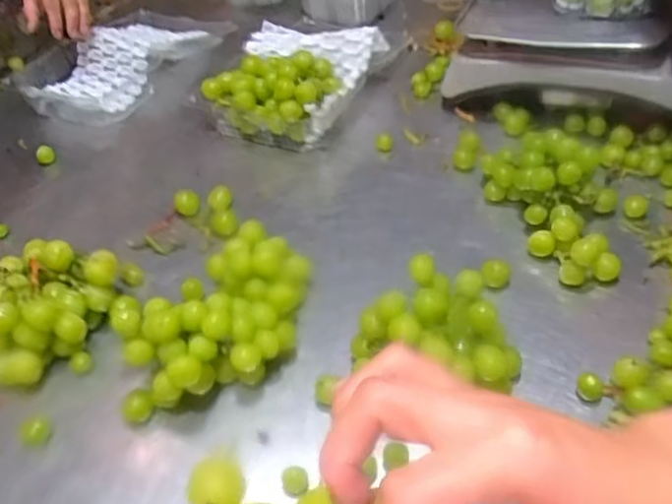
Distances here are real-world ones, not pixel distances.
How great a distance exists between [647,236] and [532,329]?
171mm

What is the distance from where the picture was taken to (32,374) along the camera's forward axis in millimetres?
603

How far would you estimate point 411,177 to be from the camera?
75.2 cm

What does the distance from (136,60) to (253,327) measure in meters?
0.533

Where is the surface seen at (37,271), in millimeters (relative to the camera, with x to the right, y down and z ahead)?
(-295, 19, 633)

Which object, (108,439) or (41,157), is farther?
(41,157)

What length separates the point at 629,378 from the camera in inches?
20.66

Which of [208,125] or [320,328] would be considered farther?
[208,125]

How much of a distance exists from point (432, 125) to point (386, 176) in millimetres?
123

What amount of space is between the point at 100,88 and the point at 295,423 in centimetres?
61.3

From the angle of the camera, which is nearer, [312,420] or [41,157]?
[312,420]

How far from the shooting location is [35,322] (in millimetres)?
587

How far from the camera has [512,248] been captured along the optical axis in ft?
2.180

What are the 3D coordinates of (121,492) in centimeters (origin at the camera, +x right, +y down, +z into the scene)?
(-17.1, 19.1, 50.8)

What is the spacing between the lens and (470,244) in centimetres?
66.9

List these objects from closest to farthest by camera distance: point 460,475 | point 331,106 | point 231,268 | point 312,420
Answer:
point 460,475
point 312,420
point 231,268
point 331,106

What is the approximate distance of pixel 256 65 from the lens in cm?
79.7

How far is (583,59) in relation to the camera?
727 millimetres

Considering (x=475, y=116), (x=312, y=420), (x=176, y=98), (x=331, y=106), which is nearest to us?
(x=312, y=420)

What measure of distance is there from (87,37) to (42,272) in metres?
0.450

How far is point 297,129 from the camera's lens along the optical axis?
75.3cm

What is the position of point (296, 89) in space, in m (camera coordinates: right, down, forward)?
(-0.045, -0.187, 0.732)

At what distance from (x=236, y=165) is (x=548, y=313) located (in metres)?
0.407
